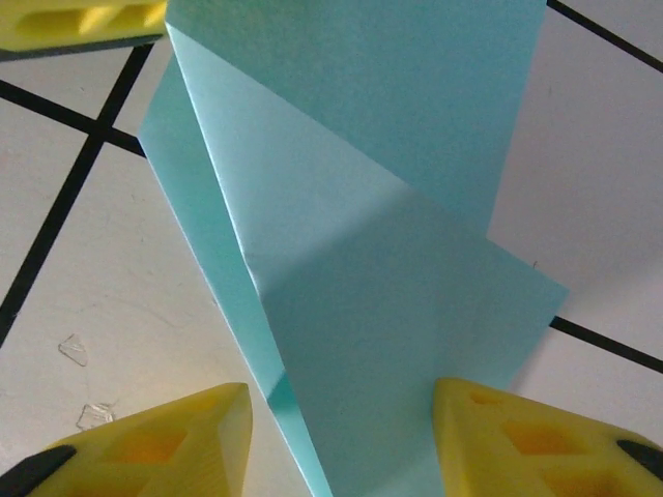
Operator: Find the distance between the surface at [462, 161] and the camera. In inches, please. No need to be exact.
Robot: Roughly 5 inches.
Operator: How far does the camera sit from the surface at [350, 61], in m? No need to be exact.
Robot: Roughly 0.12 meters.
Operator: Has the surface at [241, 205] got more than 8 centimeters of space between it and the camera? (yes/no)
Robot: Yes.
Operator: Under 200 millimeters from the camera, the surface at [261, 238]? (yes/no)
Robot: Yes.
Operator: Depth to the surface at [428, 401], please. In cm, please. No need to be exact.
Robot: Roughly 11 centimeters.
